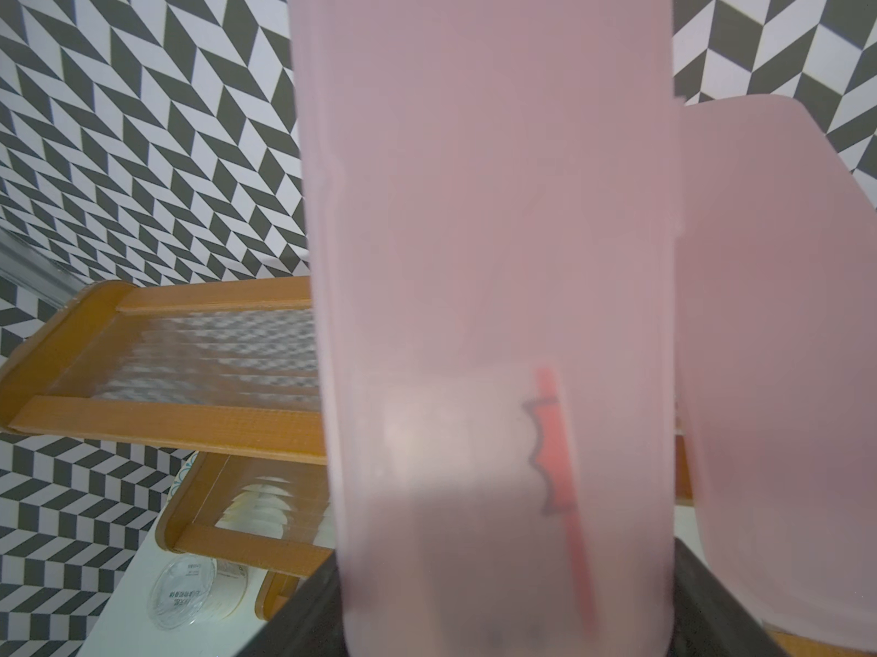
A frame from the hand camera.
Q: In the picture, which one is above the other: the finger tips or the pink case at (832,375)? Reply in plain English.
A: In the picture, the pink case at (832,375) is above the finger tips.
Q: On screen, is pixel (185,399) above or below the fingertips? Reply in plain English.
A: In the frame, pixel (185,399) is above the fingertips.
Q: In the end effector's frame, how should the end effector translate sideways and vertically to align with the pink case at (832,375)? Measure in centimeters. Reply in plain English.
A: Shift 10.7 cm right and 2.7 cm up.
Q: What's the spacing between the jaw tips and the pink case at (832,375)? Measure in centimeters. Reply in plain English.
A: It's 11.7 cm.
